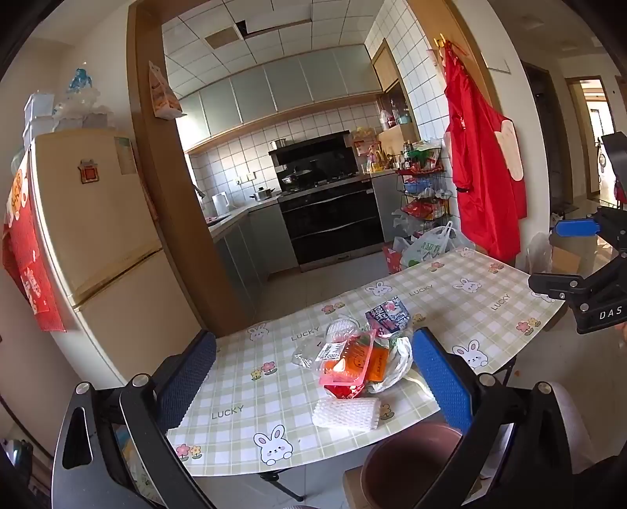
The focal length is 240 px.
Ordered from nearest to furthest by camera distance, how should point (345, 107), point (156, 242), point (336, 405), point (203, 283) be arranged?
point (336, 405), point (156, 242), point (203, 283), point (345, 107)

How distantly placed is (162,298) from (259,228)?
1.633 metres

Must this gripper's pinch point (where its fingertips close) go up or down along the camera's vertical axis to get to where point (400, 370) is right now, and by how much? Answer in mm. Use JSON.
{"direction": "down", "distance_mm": 182}

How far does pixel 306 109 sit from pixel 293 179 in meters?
0.820

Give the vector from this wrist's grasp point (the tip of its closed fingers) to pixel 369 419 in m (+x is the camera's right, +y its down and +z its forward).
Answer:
(0.108, 0.259, 0.235)

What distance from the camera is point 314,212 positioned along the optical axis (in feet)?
7.530

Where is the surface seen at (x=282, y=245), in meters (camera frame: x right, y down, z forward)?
(-0.289, -0.145, 2.404)

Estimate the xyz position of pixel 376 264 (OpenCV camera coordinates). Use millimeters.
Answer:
(606, 37, 2205)

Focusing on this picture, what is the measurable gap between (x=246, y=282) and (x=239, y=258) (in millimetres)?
190

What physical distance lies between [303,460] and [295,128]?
2.885 m

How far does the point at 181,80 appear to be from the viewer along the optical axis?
1622mm

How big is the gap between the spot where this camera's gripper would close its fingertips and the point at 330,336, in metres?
0.470

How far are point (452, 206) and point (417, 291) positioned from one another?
122.0 cm

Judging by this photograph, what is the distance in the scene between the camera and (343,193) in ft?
7.321

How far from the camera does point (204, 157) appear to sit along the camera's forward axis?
8.448ft

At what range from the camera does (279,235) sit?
7.770 ft

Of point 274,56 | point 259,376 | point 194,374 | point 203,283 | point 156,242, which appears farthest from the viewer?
point 274,56

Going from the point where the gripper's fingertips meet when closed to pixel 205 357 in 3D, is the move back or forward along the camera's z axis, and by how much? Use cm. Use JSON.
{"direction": "back", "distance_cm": 3.0}

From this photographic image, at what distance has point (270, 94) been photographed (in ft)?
6.722

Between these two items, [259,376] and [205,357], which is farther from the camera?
[259,376]

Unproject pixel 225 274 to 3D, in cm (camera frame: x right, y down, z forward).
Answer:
(-46.6, 7.9, 124.6)

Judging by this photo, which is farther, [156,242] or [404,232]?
[404,232]

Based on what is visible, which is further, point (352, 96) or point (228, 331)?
point (352, 96)

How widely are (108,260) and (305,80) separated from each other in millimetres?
2441

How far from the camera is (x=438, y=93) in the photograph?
3.861 feet

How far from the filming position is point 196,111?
2.069 metres

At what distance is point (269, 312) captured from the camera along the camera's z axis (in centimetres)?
189.6
